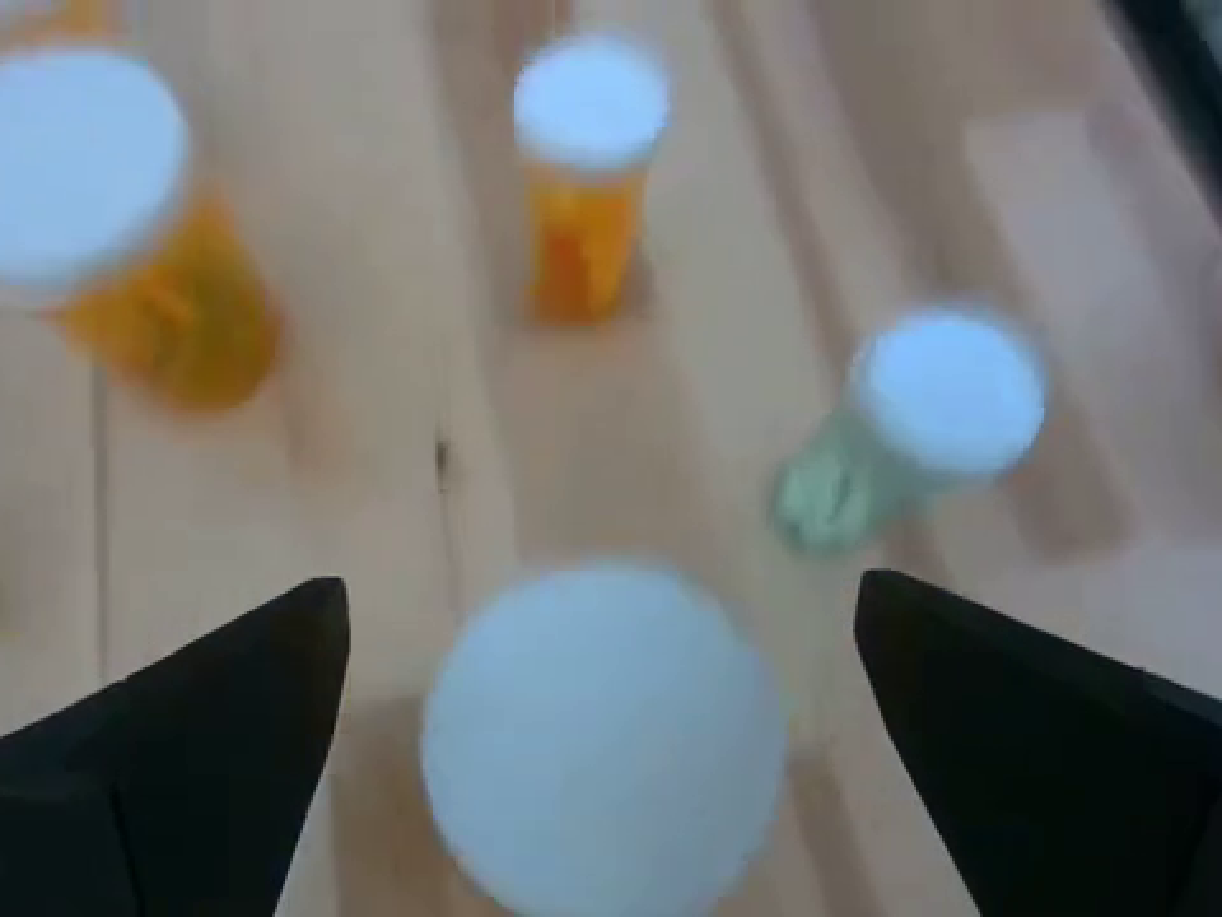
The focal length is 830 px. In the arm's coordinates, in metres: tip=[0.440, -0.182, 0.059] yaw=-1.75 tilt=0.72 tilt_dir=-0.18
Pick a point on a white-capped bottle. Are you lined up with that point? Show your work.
White-capped bottle: at (602, 734)
Spot straight below the gripper: (599, 610)
Error right in the picture ~ 0.000 m
Error up in the picture ~ -0.016 m
Picture right, in the arm's axes = (cos(yaw), sin(yaw)) = (cos(-1.75), sin(-1.75)) = (-0.178, -0.984)
Picture up, in the arm's axes = (-sin(yaw), cos(yaw)) = (0.984, -0.178)
Move = error right * picture right + error up * picture up = 0.000 * (-0.178, -0.984) + (-0.016) * (0.984, -0.178) = (-0.016, 0.003) m
Goal = tip + move = (0.440, -0.182) + (-0.016, 0.003) = (0.424, -0.179) m
Distance to move = sqrt((-0.016)**2 + 0.003**2) = 0.016 m
Lined up (within 0.02 m)? 0.016 < 0.02, so yes
